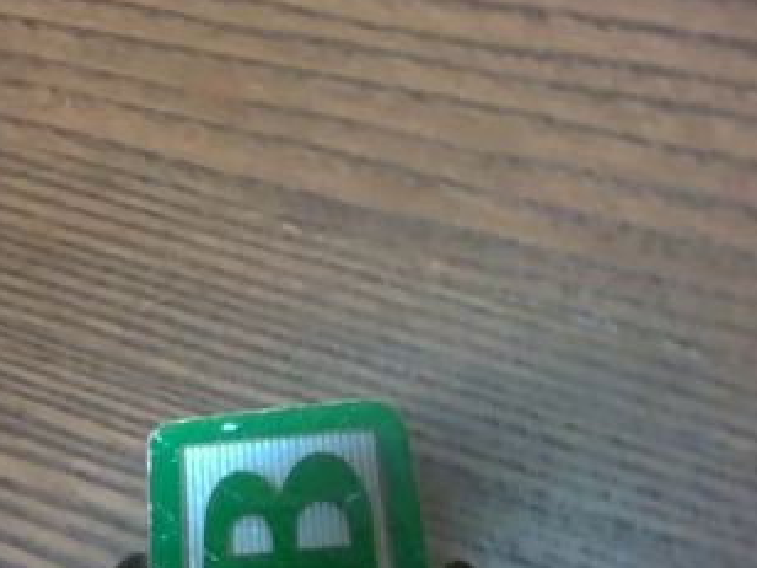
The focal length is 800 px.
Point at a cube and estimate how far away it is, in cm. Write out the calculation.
Location: (288, 556)
Edge pixels: (152, 566), (421, 537)
Size in pixels = √((421 − 152)² + (566 − 537)²) = 271 px
True size ≈ 2.9 cm
Distance = focal length × true size / size in pixels = 800 × 2.9 / 271 = 8.6 cm
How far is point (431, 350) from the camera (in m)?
0.126
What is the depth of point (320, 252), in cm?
13.4
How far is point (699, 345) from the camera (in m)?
0.122
